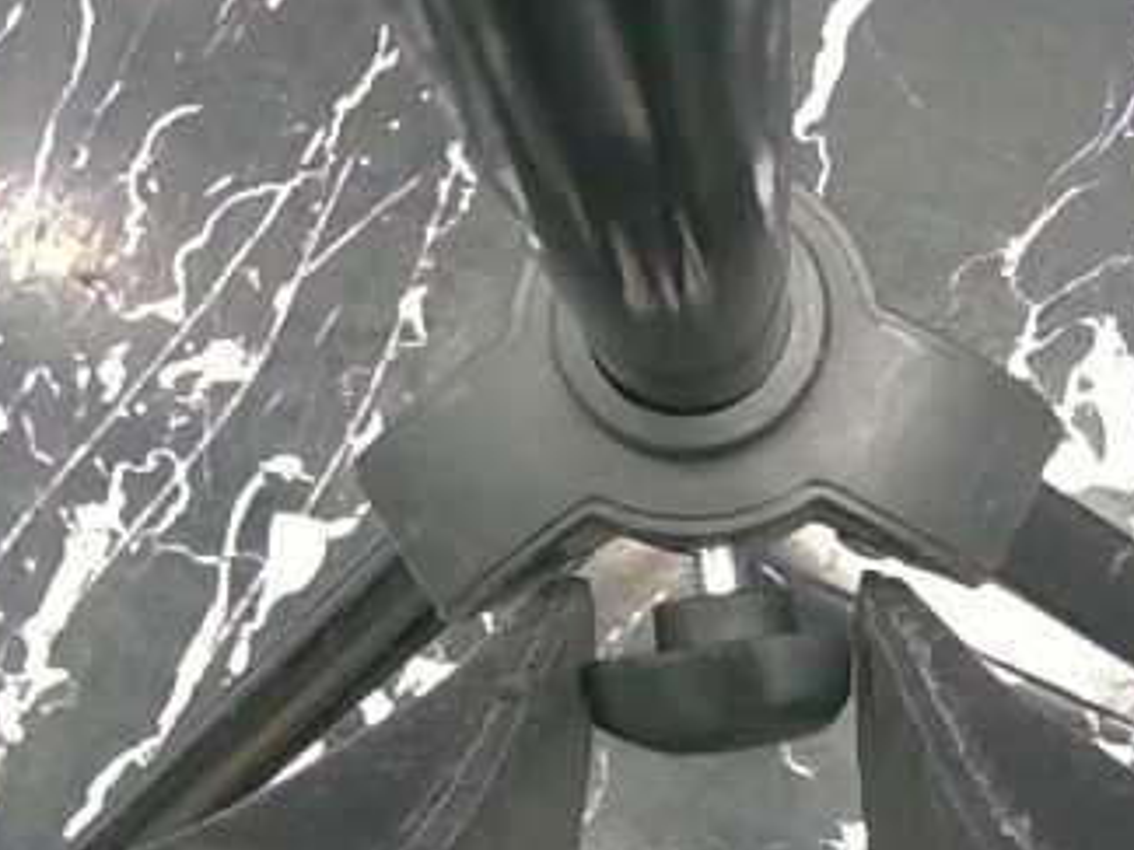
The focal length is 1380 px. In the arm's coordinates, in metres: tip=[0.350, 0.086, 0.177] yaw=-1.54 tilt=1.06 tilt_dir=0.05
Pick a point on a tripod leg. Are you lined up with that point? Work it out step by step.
Tripod leg: pixel (1072, 564)
Where the gripper would land if it went straight down: (723, 613)
Gap right in the picture ≈ 0.042 m
Gap up in the picture ≈ 0.008 m
Picture right, in the arm's axes = (cos(yaw), sin(yaw)) = (cos(-1.54), sin(-1.54)) = (0.031, -1.000)
Picture up, in the arm's axes = (-sin(yaw), cos(yaw)) = (1.000, 0.031)
Move = gap right * picture right + gap up * picture up = 0.042 * (0.031, -1.000) + 0.008 * (1.000, 0.031) = (0.009, -0.042) m
New position = tip + move = (0.350, 0.086) + (0.009, -0.042) = (0.359, 0.044) m
Length of the move = sqrt(0.009^2 + (-0.042)^2) = 0.043 m
Lined up (within 0.02 m)? 0.043 >= 0.02, so no
